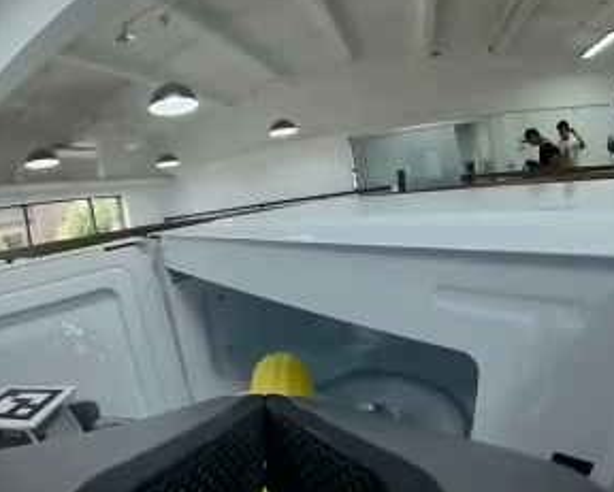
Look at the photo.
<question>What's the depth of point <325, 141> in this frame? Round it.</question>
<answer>209 in</answer>
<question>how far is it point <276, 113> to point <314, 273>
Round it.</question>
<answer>225 in</answer>
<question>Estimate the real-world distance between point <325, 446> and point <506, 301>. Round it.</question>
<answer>2 in</answer>
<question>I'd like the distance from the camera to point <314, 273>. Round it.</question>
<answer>5 in</answer>
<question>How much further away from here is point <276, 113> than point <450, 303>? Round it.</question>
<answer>206 in</answer>
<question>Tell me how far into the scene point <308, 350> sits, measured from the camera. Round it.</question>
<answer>17 in</answer>
